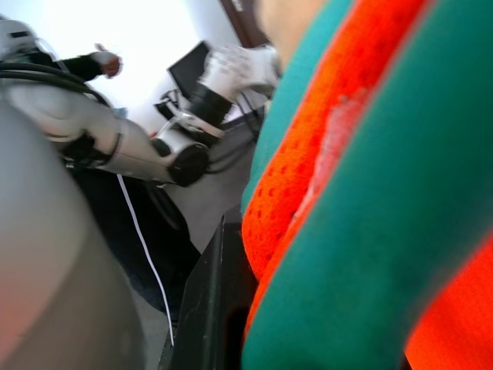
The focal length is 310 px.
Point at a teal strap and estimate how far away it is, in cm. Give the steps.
Location: (403, 211)
Edge pixels: (338, 168), (474, 246)
Span in pixels = √((474 − 338)² + (246 − 168)²) = 157 px
True span ≈ 2.8 cm
Depth = focal length × true span ÷ span in pixels = 310 × 2.8 ÷ 157 = 5.5 cm
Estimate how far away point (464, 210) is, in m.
0.053
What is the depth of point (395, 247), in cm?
5.4
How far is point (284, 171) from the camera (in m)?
0.062
